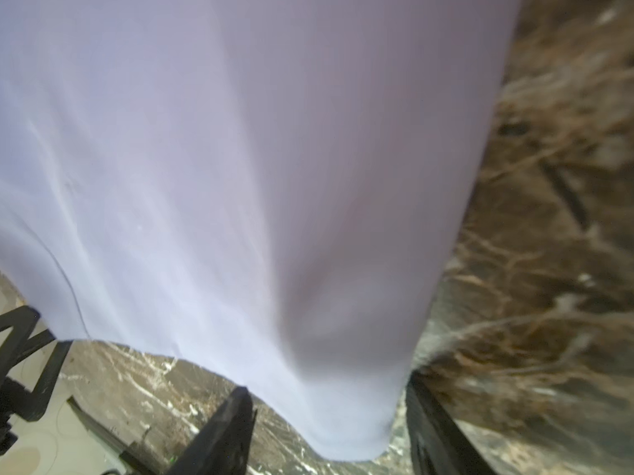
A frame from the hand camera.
Is pixel (496, 432) nearer than 1.4 in to the camera or not? (yes/no)
Answer:
No
i need the depth for pixel (456, 257)
Answer:
2.8 in
Next: depth of pixel (79, 431) minus depth of pixel (537, 218).
Answer:
20.5 in
What's the camera depth reading for pixel (202, 371)?
Answer:
7.0 in
Distance from camera: which is greater, pixel (445, 157) or pixel (39, 410)?
Answer:
Pixel (39, 410)
Length of the straight line joining pixel (496, 432) and pixel (445, 157)?
Answer:
3.2 in
